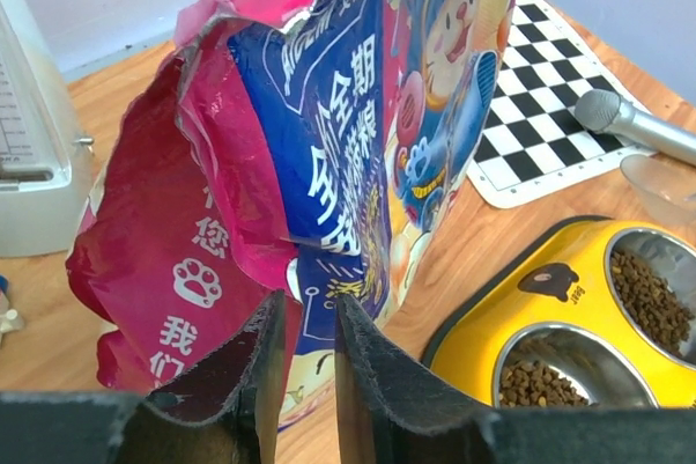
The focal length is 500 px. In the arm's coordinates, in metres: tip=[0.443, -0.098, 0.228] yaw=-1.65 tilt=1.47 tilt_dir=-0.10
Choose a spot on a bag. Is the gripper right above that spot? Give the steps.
Bag: pixel (282, 175)
Going straight down, the gripper lands at: (243, 444)
Gap right in the image: about -0.015 m (measured parallel to the ground, though from here the point appears right of the landing spot)
Gap up in the image: about 0.013 m
Image right, in the arm's axes = (cos(yaw), sin(yaw)) = (cos(-1.65), sin(-1.65)) = (-0.079, -0.997)
Image up, in the arm's axes = (-sin(yaw), cos(yaw)) = (0.997, -0.079)
Move = gap right * image right + gap up * image up = -0.015 * (-0.079, -0.997) + 0.013 * (0.997, -0.079) = (0.014, 0.014) m
New position = tip + move = (0.443, -0.098) + (0.014, 0.014) = (0.457, -0.084) m
Distance to move = sqrt(0.014^2 + 0.014^2) = 0.01980 m
Lined up (within 0.02 m)? 0.01980 < 0.02, so yes
